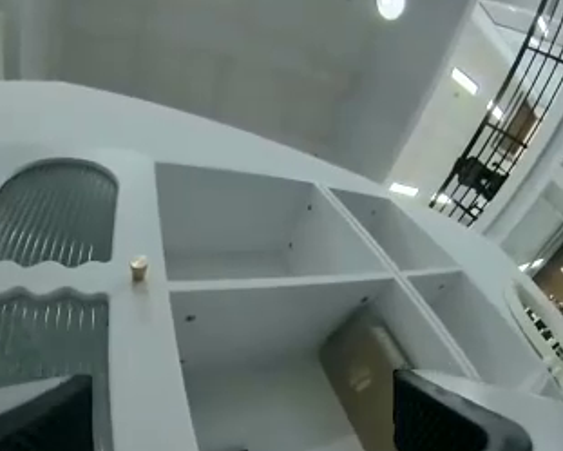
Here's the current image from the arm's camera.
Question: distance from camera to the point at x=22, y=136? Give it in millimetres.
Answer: 827 mm

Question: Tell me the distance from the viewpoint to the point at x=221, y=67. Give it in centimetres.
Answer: 425.2 cm

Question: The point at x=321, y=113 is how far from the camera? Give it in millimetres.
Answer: 5373 mm

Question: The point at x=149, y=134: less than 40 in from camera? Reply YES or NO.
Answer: NO

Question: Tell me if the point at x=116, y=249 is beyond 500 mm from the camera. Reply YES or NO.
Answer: NO

